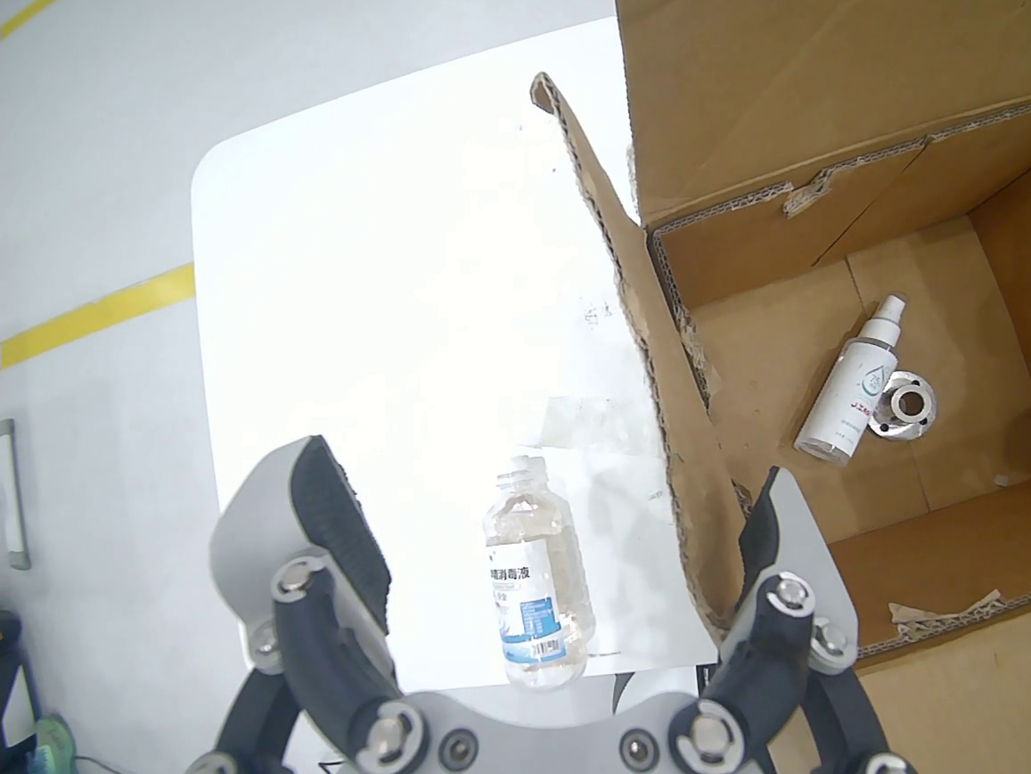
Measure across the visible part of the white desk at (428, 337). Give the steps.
Physical span ≈ 58.6 cm
Edge pixels: (389, 83), (483, 684)
Span in the image = √((483 − 389)² + (684 − 83)²) = 608 px
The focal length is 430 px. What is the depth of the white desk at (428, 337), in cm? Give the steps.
Distance from the camera = focal length × physical span / span in the image = 430 × 58.6 / 608 = 41.4 cm
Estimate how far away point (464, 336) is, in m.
0.390
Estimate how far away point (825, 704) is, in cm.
7.7
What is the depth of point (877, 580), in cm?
25.2
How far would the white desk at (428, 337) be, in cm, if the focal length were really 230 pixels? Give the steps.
Distance from the camera = focal length × physical span / span in the image = 230 × 58.6 / 608 = 22.2 cm
